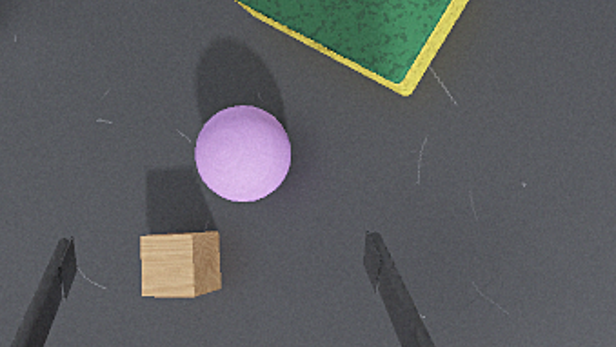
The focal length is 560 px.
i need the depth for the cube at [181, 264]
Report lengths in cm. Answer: 25.0 cm from the camera.
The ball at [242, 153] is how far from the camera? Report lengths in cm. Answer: 22.9 cm from the camera.
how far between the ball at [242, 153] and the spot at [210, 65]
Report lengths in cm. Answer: About 7.4 cm.
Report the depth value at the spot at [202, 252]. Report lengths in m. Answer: Its depth is about 0.258 m.
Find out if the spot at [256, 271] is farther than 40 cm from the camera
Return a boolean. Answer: False
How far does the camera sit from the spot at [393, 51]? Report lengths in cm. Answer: It's about 22.1 cm away.
